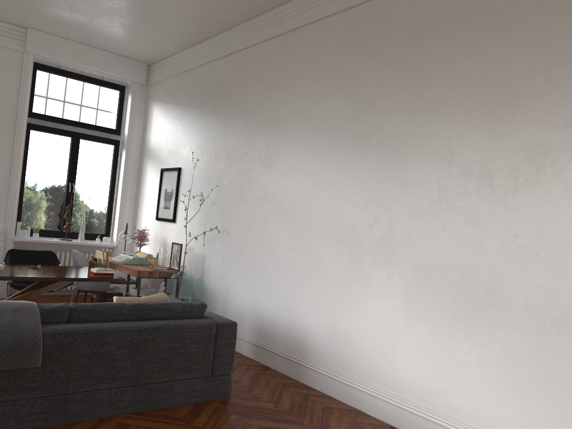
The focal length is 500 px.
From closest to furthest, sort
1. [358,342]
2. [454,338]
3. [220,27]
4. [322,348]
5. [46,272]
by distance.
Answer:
[454,338]
[358,342]
[322,348]
[46,272]
[220,27]

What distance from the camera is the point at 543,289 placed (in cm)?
317

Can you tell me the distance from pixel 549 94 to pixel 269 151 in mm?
3036

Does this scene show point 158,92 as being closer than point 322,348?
No

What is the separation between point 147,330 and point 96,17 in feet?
15.8

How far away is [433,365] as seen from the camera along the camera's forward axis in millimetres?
3745

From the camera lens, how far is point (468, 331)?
355 cm

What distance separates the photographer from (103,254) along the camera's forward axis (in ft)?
17.8

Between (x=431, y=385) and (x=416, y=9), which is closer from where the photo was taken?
(x=431, y=385)

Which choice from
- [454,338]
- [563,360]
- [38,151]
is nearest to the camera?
[563,360]

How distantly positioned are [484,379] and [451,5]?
111 inches

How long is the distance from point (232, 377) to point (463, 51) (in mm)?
3483

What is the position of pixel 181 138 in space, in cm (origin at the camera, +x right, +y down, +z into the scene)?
(-156, -129, 736)

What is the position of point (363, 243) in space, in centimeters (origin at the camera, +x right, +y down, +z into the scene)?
(69, 16, 439)

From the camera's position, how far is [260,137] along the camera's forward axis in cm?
577

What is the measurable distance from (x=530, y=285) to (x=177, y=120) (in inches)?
225

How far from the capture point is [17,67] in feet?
23.9

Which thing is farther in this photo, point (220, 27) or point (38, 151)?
point (38, 151)

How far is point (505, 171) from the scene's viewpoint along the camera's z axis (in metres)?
3.43

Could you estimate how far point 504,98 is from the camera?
3486 millimetres

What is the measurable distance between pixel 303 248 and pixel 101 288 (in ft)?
10.1

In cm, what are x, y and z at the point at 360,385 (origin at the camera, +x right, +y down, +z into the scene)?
(64, 137, 426)

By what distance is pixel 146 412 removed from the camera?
370 centimetres
